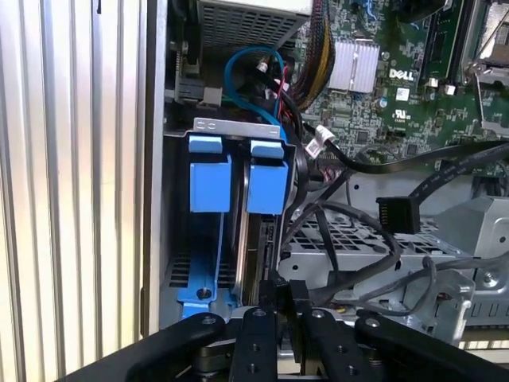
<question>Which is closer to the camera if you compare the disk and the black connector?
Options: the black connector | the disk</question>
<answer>the black connector</answer>
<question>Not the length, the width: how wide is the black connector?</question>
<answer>1.5 cm</answer>
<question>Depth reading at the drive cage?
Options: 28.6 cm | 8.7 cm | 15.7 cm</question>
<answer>15.7 cm</answer>
